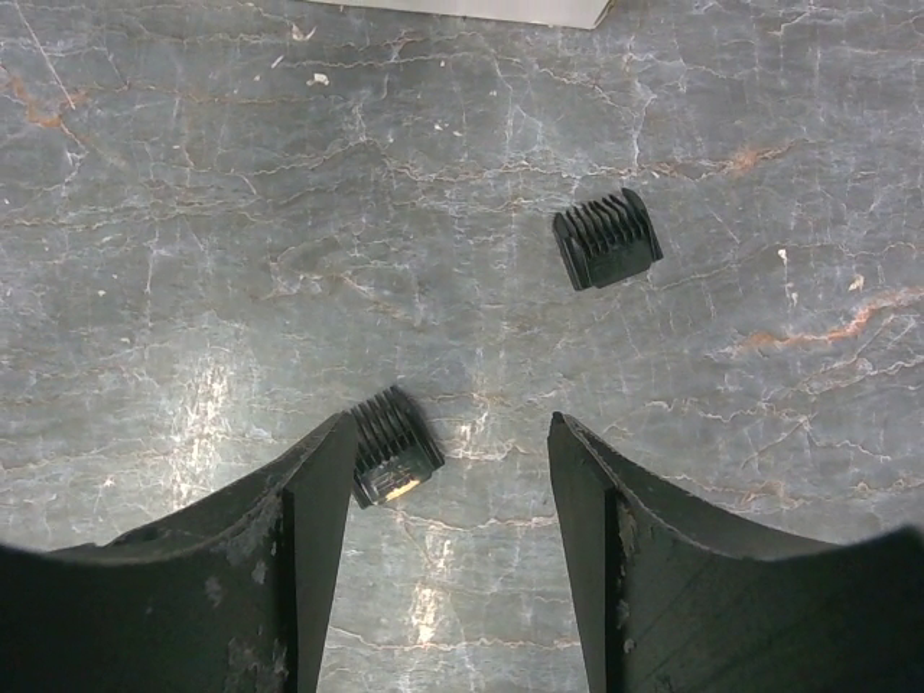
Prompt: Assess: is the squarish black comb attachment near x=608, y=241 narrow enough for a finger spread of 100mm? (Y/N)
Response: Y.

Prompt: Horizontally in the image, is the squarish black comb attachment near x=608, y=241 on the left or the right of the small black comb attachment near x=399, y=455?
Response: right

Prompt: On the screen, to get to the small black comb attachment near x=399, y=455, which vertical direction does the squarish black comb attachment near x=608, y=241 need to take?
Response: down

